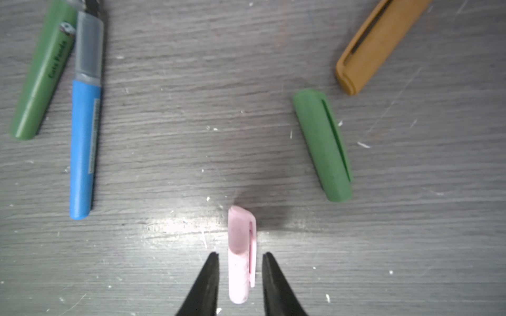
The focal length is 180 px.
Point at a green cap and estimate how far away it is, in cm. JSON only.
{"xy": [317, 120], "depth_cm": 8.8}
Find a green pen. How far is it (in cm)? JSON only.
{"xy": [57, 36], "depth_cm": 9.4}
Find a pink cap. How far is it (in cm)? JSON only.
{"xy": [239, 258], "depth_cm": 9.5}
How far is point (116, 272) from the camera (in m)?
0.13
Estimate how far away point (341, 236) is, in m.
0.11
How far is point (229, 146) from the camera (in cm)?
10.4
